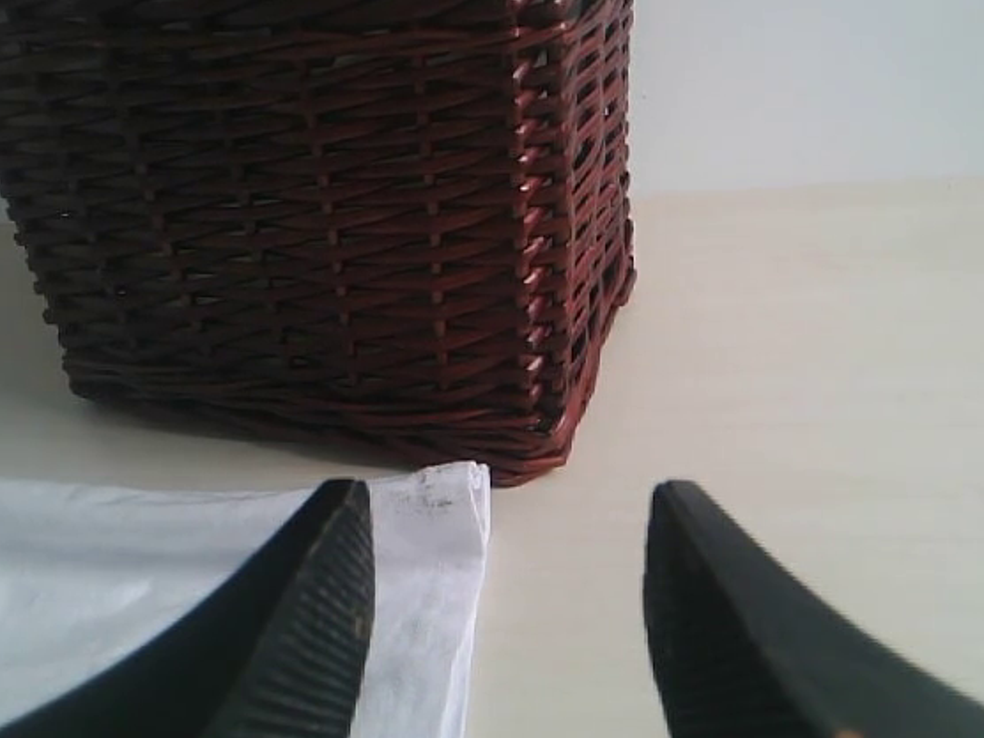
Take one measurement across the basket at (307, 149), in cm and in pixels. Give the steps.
Physical span: about 31.0 cm
Edges: (4, 197), (625, 197)
Span in the image = 625 - 4 = 621 px
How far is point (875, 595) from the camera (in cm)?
34.2
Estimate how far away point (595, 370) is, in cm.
46.2
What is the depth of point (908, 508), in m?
0.38
